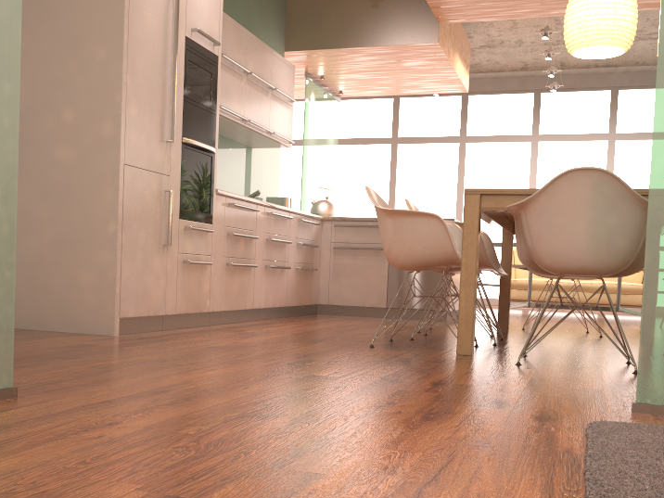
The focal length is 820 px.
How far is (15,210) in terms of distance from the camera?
2.15 metres

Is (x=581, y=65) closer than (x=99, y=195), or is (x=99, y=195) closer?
(x=99, y=195)

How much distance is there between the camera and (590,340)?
5.54 meters

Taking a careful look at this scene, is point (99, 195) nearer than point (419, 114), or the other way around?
point (99, 195)

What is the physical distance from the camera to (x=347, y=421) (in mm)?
2032

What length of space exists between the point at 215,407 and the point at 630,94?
10.9m

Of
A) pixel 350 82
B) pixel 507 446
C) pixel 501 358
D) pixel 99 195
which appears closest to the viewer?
pixel 507 446

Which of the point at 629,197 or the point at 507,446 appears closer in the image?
the point at 507,446

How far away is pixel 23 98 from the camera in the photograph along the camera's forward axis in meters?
4.42

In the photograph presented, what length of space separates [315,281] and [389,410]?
5.22m

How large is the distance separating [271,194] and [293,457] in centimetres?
676

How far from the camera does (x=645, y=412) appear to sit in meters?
2.42

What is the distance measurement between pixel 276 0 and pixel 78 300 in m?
4.90

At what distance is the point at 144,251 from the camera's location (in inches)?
176

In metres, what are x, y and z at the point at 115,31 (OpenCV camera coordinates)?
(-1.12, -1.12, 4.27)

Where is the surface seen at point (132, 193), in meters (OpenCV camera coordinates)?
(-1.07, -0.30, 4.35)

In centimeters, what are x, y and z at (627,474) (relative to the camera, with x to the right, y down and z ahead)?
(54, 41, 151)

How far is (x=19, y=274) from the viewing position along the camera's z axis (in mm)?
4384

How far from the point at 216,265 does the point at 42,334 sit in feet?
4.94

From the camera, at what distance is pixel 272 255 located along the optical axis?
6.37 metres

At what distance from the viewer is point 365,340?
4.66m

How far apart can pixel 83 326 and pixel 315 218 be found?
338cm

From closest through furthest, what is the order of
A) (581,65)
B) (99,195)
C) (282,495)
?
(282,495) → (99,195) → (581,65)
